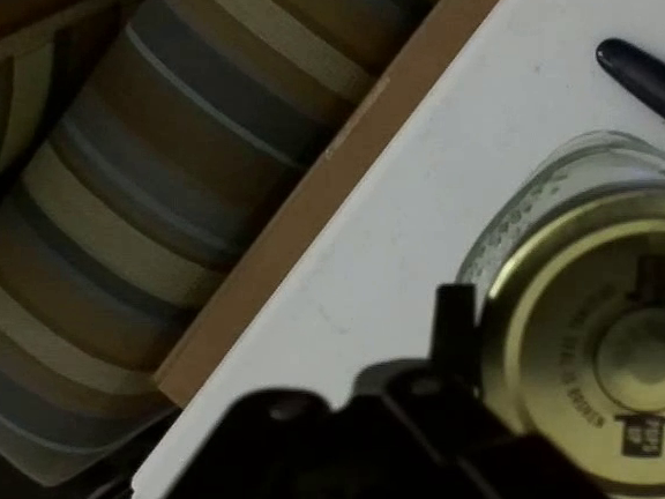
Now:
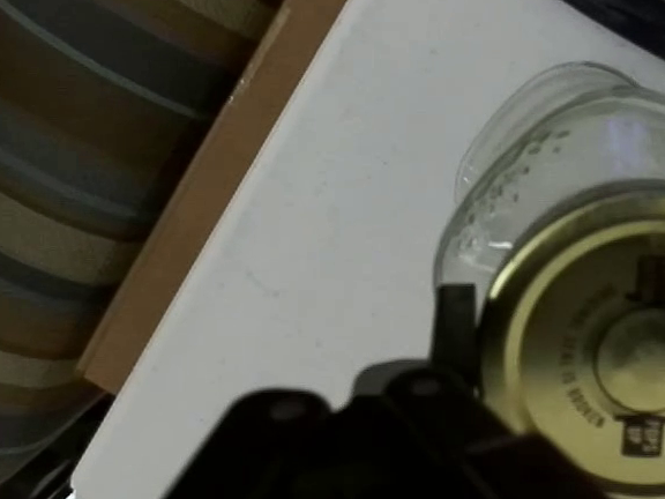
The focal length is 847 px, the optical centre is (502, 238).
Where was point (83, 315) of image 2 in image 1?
[165, 332]
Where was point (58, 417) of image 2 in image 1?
[128, 424]
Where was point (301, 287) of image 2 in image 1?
[366, 327]
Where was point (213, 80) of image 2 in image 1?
[312, 133]
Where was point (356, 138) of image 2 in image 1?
[433, 197]
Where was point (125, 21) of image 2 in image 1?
[245, 74]
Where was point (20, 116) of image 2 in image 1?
[142, 146]
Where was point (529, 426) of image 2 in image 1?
moved
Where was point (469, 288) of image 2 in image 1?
on the gripper
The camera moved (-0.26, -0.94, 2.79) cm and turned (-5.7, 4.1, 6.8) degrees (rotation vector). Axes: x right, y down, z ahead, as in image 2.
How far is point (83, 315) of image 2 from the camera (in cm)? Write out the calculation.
Match in image 1: (165, 332)
Lens distortion: small
Corrected for the turn = (165, 332) rotated by (5.7, -4.1, -6.8) degrees = (105, 293)
Parallax in x = 105 − 83 = 22 px
Pixels from centre = 105 − 502 = -397 px
Depth = (focal length × move right − pixels from centre × move ahead) / parallax = (847 × (-0.26) − (-397) × 2.79) / 22 = (-220.22 − (-1107.63)) / 22 = 887.41 / 22 = 40.3 cm
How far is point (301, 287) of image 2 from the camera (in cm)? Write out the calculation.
Match in image 1: (366, 327)
Lens distortion: small
Corrected for the turn = (366, 327) rotated by (5.7, -4.1, -6.8) degrees = (311, 262)
Parallax in y = 262 − 287 = -25 px
Pixels from centre = 262 − 238 = 24 px
Depth = (focal length × move down − pixels from centre × move ahead) / parallax = (847 × (-0.94) − 24 × 2.79) / (-25) = (-796.18 − 66.96) / (-25) = -863.14 / (-25) = 34.5 cm
